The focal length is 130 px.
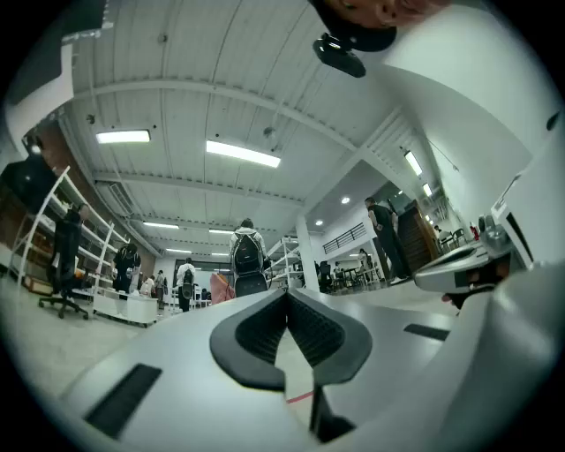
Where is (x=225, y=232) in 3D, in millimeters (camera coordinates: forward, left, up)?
(4116, 1887, -267)

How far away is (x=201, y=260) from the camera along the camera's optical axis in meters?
4.990

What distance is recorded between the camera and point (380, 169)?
8.717 feet

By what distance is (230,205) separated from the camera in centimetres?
363.2

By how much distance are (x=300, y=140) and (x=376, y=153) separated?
183.9cm

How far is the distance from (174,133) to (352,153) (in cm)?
334.8

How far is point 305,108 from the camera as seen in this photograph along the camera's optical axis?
169.1 cm

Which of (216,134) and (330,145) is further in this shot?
(330,145)

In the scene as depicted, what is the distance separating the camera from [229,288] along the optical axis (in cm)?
171.3

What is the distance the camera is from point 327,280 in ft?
14.233

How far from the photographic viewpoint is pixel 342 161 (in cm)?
258.8

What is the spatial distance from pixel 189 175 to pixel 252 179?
1.428 meters

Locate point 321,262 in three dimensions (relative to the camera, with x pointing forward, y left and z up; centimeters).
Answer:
(466.1, -137.9, -139.5)

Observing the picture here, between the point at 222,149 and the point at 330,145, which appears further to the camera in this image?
the point at 330,145

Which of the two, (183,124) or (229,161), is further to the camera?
(229,161)

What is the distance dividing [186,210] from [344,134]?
449.6cm

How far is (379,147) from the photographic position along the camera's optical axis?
7.738ft

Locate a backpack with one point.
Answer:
(248, 256)
